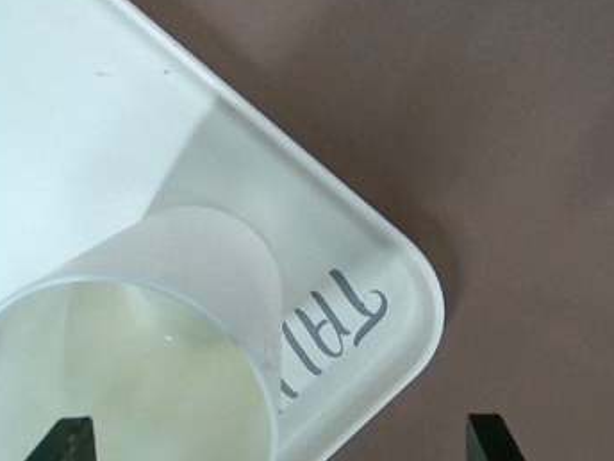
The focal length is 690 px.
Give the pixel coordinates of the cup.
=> 127,419
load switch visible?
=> No.
